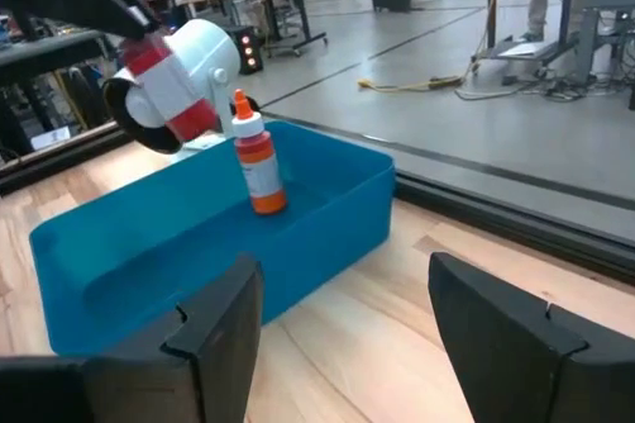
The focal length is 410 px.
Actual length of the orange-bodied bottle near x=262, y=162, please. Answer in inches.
4.8

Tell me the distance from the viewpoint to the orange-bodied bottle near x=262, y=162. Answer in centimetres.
38.0

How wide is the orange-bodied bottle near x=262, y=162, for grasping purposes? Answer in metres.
0.035

